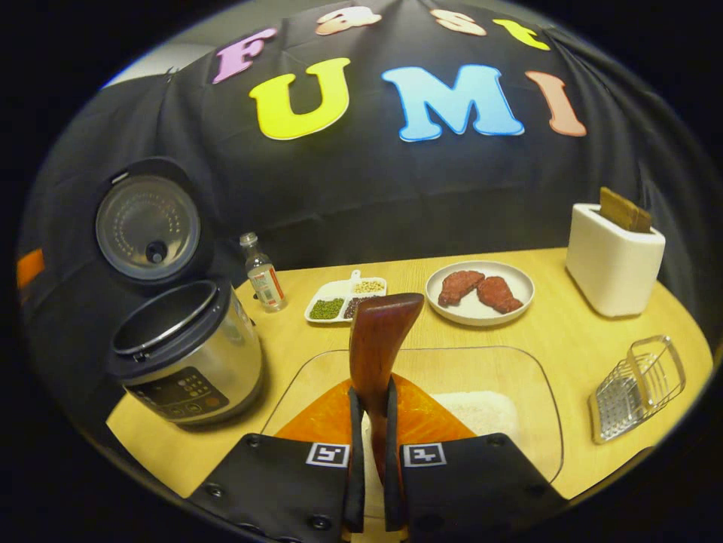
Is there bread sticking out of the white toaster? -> Yes, a brown slice that looks like bread is poking out of the top.
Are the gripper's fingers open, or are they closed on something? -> They are closed on a dark reddish-brown object that looks wooden.
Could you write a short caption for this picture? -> A robot gripper works at a pale wooden table set with kitchen items, in front of a black cloth with colourful letters.
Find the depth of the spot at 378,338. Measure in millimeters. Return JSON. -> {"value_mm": 97}
